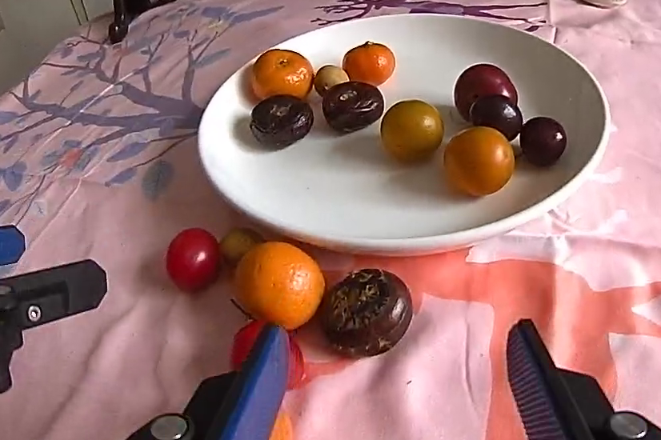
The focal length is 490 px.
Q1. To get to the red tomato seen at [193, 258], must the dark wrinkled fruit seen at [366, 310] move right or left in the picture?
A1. left

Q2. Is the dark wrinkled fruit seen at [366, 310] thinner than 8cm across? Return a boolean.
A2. True

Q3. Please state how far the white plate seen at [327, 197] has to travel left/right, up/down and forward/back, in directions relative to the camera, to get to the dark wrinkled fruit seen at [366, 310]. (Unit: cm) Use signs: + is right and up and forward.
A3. 2.7, -4.8, -7.4

